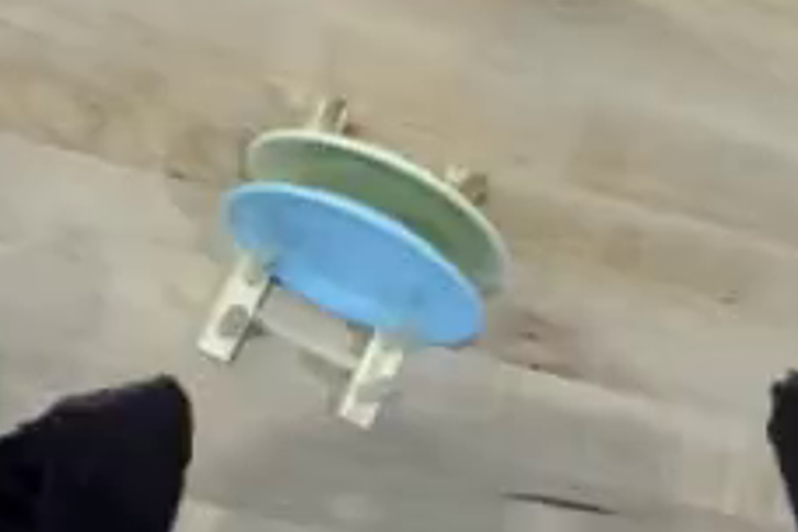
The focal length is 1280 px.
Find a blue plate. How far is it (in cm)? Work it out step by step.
Position in the image: (355, 260)
Opposite edges: (230, 200), (480, 325)
Span in pixels = √((480 − 230)² + (325 − 200)²) = 280 px
Physical span ≈ 11.1 cm
Distance from the camera = focal length × physical span / span in pixels = 1280 × 11.1 / 280 = 50.7 cm
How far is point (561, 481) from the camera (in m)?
0.59
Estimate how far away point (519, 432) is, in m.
0.59
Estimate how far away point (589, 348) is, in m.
0.61
